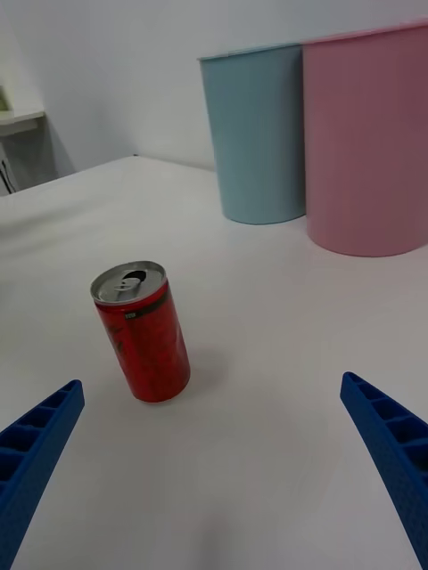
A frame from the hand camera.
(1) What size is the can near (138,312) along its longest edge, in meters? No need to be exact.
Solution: ~0.11 m.
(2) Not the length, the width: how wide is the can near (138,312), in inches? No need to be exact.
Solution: ~2 in.
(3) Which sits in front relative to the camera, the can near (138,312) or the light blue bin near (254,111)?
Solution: The can.
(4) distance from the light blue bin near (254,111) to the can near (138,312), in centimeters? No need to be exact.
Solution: ~33 cm.
